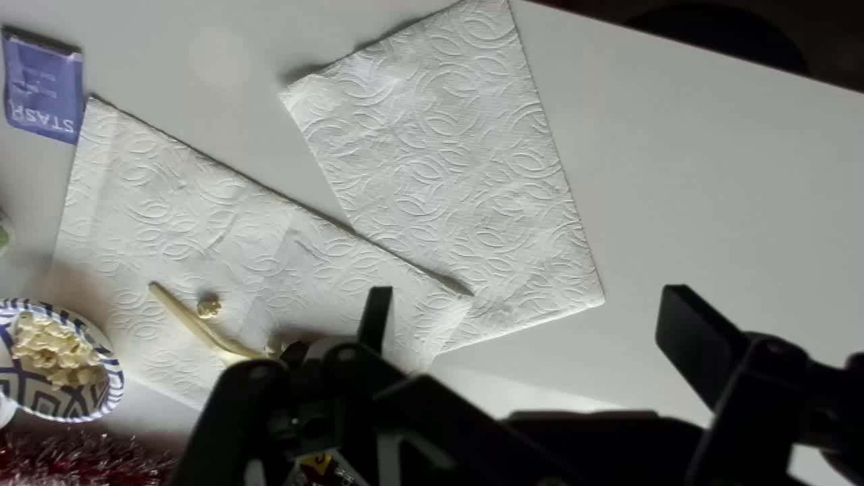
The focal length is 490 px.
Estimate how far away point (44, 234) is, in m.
0.458
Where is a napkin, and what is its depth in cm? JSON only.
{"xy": [418, 115], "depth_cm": 39.1}
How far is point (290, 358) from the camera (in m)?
0.487
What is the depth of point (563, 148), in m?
0.396
